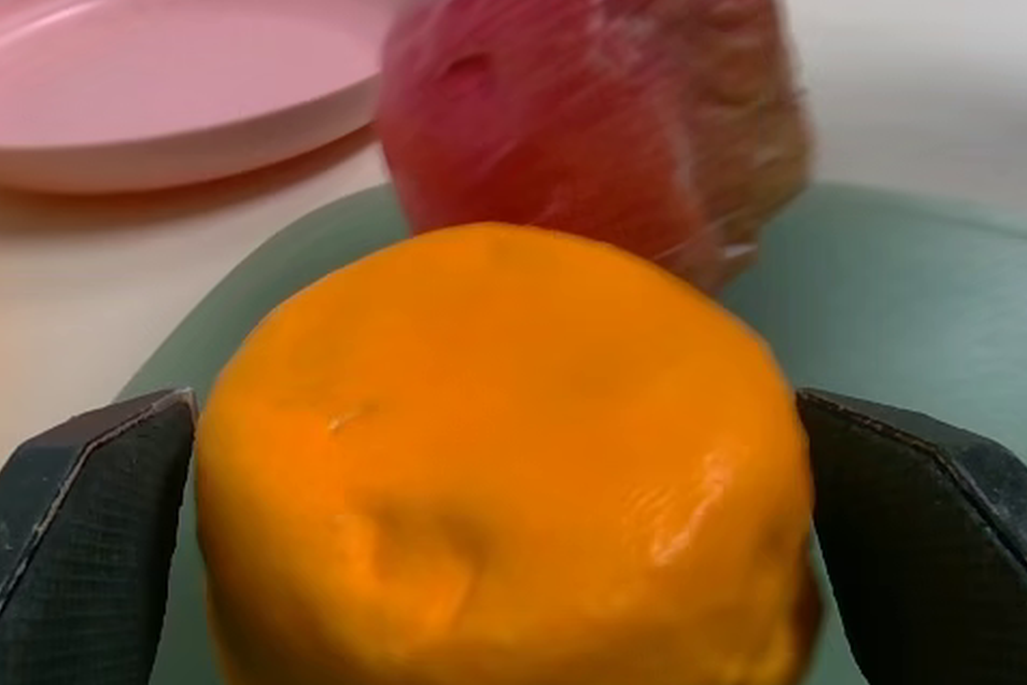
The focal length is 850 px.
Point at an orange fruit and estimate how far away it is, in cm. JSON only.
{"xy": [513, 537], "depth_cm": 6.6}
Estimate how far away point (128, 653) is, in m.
0.08
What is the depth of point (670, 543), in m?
0.07
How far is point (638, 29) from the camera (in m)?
0.12
